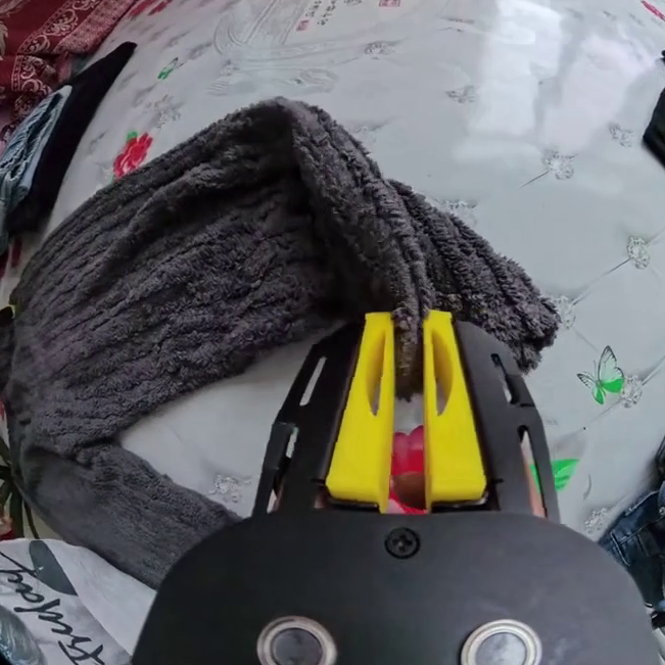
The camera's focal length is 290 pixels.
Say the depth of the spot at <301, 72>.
Relative to the camera, the spot at <301, 72> sits at a depth of 23.9 centimetres.
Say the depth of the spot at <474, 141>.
Relative to the camera, the spot at <474, 141> sits at a depth of 19.6 centimetres.
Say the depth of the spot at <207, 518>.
Relative to the camera, the spot at <207, 518> sits at a depth of 24.5 centimetres.
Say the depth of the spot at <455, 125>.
Relative to the camera, the spot at <455, 125> sits at a depth of 20.0 centimetres.
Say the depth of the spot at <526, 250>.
Relative to the camera, the spot at <526, 250> sits at a depth of 18.7 centimetres.
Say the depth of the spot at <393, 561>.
Relative to the camera, the spot at <393, 561> sits at a depth of 4.2 centimetres.
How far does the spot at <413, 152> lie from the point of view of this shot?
The estimated depth of the spot at <413, 152> from the camera is 21.0 centimetres.
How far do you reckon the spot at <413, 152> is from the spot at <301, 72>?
distance from the spot at <413, 152> to the spot at <301, 72> is roughly 17.2 centimetres
